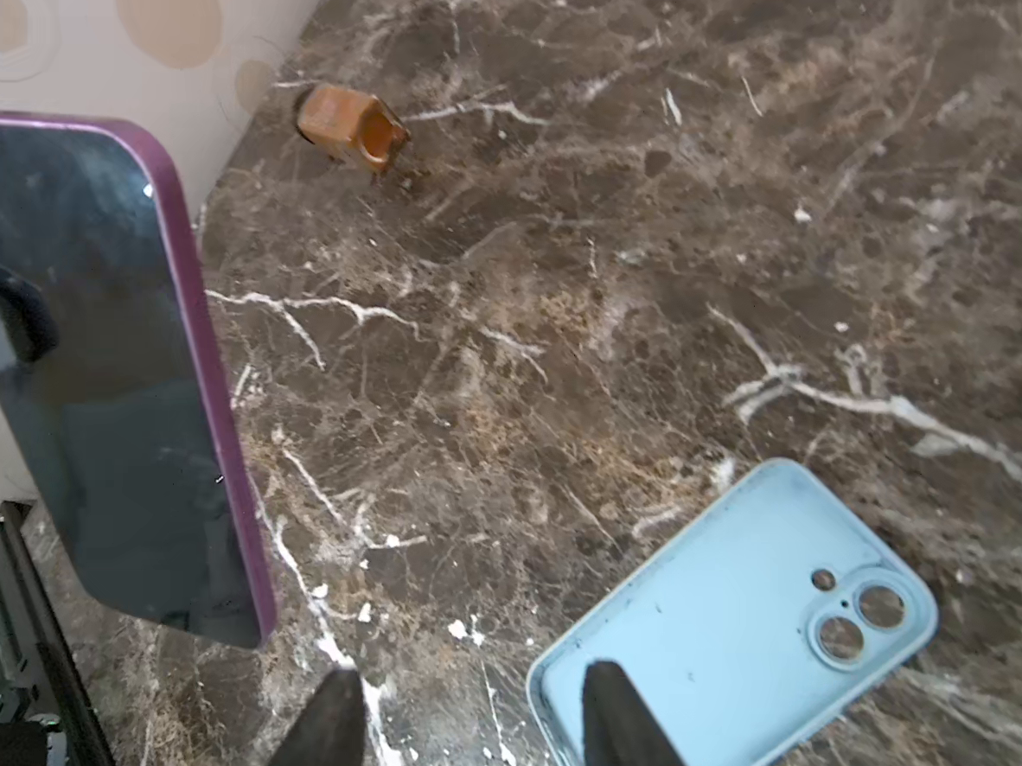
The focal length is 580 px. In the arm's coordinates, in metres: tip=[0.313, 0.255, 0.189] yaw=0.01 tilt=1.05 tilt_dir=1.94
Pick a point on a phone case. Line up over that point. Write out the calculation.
Phone case: at (718, 630)
Spot straight below the gripper: (706, 685)
Offset right in the picture ~ 0.009 m
Offset up in the picture ~ 0.018 m
Picture right, in the arm's axes = (cos(yaw), sin(yaw)) = (cos(0.01), sin(0.01)) = (1.000, 0.010)
Picture up, in the arm's axes = (-sin(yaw), cos(yaw)) = (-0.010, 1.000)
Move = offset right * picture right + offset up * picture up = 0.009 * (1.000, 0.010) + 0.018 * (-0.010, 1.000) = (0.009, 0.018) m
New position = tip + move = (0.313, 0.255) + (0.009, 0.018) = (0.322, 0.273) m
Distance to move = sqrt(0.009**2 + 0.018**2) = 0.02012 m
Already lined up (within 0.02 m)? 0.02012 >= 0.02, so no
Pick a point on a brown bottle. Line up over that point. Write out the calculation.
Brown bottle: at (344, 122)
Spot straight below the gripper: (706, 685)
Offset right in the picture ~ -0.187 m
Offset up in the picture ~ 0.360 m
Picture right, in the arm's axes = (cos(yaw), sin(yaw)) = (cos(0.01), sin(0.01)) = (1.000, 0.010)
Picture up, in the arm's axes = (-sin(yaw), cos(yaw)) = (-0.010, 1.000)
Move = offset right * picture right + offset up * picture up = -0.187 * (1.000, 0.010) + 0.360 * (-0.010, 1.000) = (-0.191, 0.358) m
New position = tip + move = (0.313, 0.255) + (-0.191, 0.358) = (0.122, 0.613) m
Distance to move = sqrt((-0.191)**2 + 0.358**2) = 0.406 m
Already lined up (within 0.02 m)? 0.406 >= 0.02, so no
